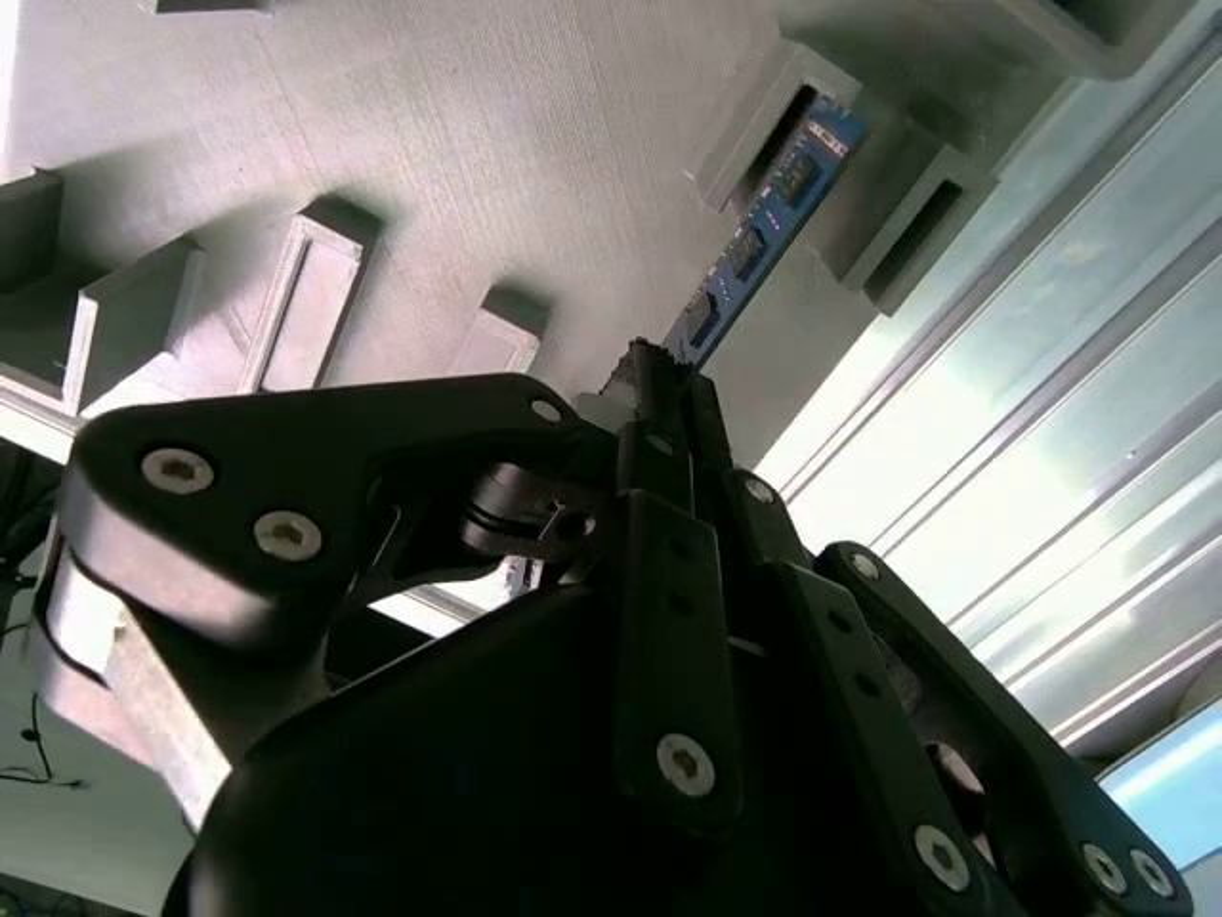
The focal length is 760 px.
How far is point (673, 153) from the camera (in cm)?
17.6
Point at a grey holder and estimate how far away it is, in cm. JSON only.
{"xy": [73, 342], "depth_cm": 16.6}
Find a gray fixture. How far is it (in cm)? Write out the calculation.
Pixel: (333, 237)
Edges: (271, 288), (344, 315)
Apparent size = sqrt((344 - 271)**2 + (315 - 288)**2) = 78 px
Real size ~ 1.8 cm
Depth = focal length * real size / apparent size = 760 * 1.8 / 78 = 17.5 cm
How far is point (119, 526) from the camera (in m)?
0.068
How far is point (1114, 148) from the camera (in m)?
0.177
